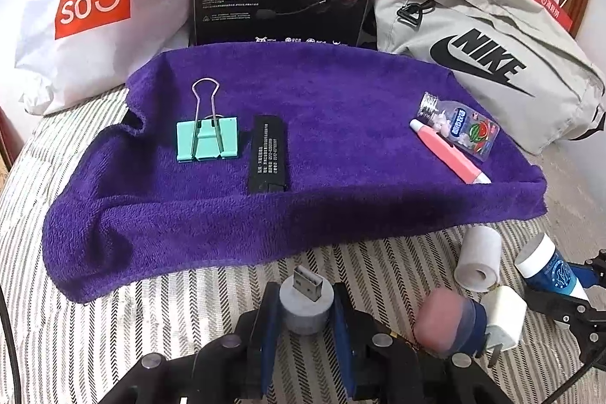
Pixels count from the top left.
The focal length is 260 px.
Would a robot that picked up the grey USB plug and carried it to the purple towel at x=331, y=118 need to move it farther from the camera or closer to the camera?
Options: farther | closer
farther
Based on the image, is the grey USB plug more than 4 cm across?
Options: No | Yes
No
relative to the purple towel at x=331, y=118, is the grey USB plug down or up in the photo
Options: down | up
down
